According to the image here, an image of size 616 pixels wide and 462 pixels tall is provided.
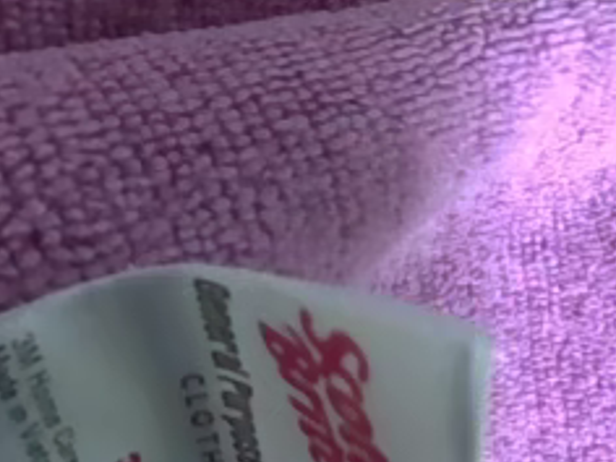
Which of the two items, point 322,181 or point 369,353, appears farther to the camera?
point 322,181

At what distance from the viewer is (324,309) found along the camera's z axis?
7.0 centimetres

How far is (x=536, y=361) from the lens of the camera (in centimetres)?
11.5

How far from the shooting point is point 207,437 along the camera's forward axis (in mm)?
85

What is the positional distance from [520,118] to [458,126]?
0.036 feet

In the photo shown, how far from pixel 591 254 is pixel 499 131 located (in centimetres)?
2.7

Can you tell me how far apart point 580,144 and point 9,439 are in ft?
0.27

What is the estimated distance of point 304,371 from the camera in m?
0.07

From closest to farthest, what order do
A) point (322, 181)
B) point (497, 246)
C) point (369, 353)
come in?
point (369, 353) < point (322, 181) < point (497, 246)

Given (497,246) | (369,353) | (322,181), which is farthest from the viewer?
(497,246)

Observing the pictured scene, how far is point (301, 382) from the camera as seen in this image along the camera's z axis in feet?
0.25

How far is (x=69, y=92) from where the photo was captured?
0.260 feet

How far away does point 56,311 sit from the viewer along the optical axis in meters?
0.07

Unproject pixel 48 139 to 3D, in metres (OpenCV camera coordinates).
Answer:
(-0.024, -0.008, 0.077)

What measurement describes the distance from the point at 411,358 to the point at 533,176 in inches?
2.00

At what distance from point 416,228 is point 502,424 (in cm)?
3.2

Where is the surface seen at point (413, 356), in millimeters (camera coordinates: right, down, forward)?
(8, 10, 68)

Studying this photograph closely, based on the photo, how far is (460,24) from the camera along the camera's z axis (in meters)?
0.10

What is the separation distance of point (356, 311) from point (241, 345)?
1.4 cm

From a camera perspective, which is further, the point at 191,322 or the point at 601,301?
the point at 601,301

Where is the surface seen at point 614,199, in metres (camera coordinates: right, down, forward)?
(0.043, -0.004, 0.122)

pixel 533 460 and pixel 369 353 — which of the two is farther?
pixel 533 460

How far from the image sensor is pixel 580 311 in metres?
0.12
